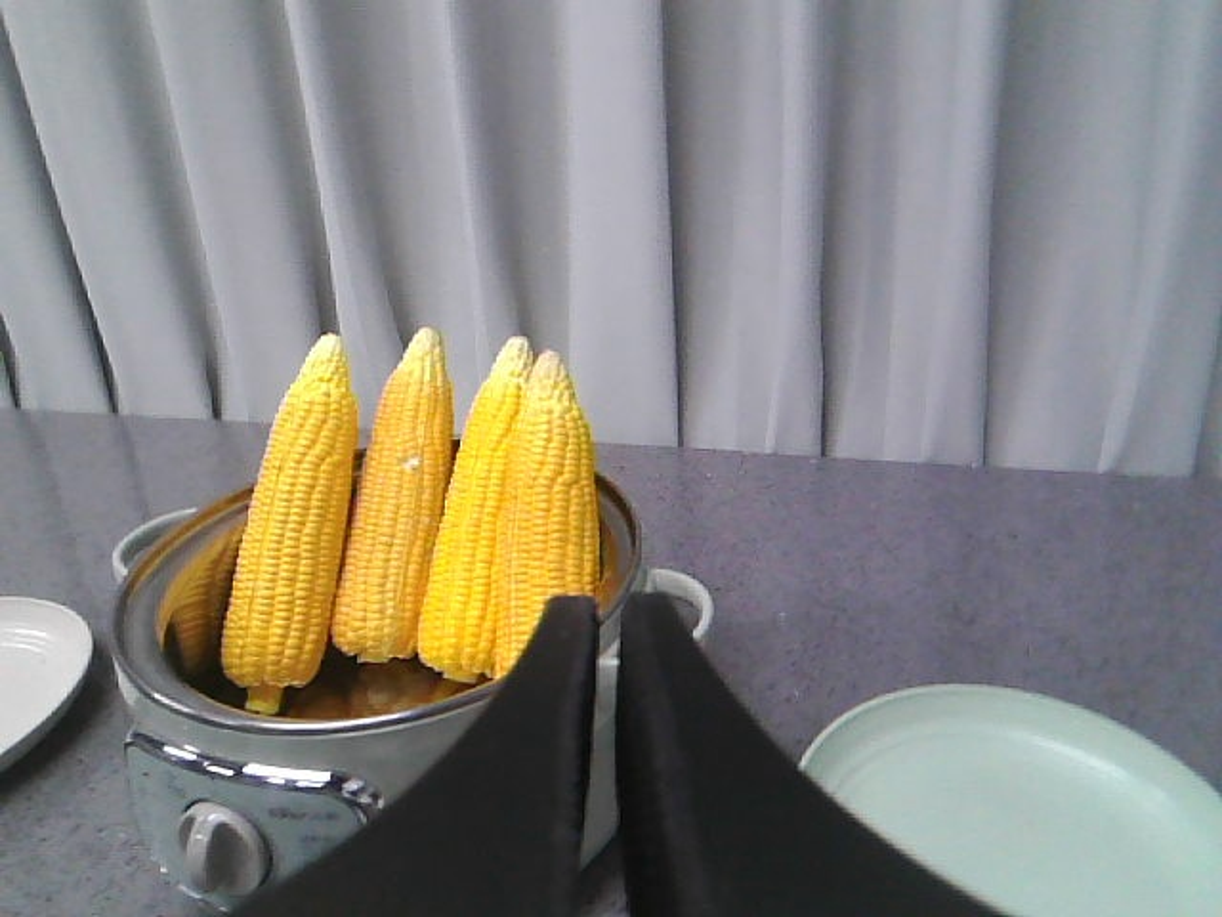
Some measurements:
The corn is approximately 45 mm in width.
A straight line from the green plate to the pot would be 364 mm long.
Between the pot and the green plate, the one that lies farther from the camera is the green plate.
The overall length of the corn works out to 182 mm.
